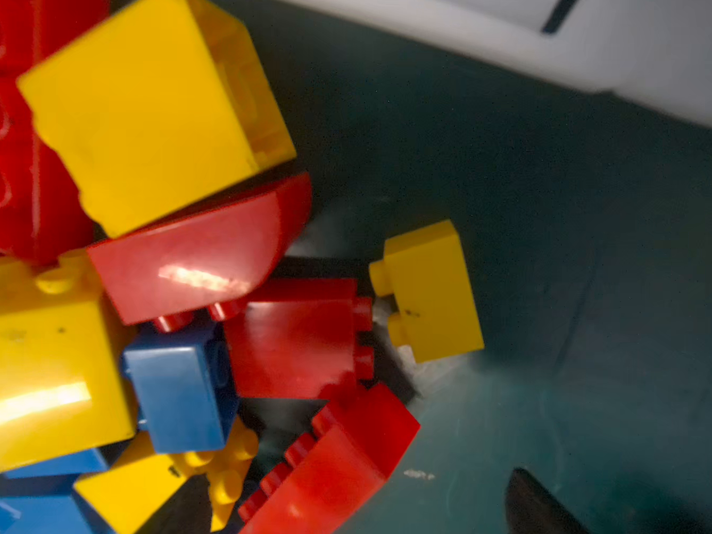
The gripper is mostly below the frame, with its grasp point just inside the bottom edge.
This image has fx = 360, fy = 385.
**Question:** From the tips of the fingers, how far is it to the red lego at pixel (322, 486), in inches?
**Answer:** 0.5

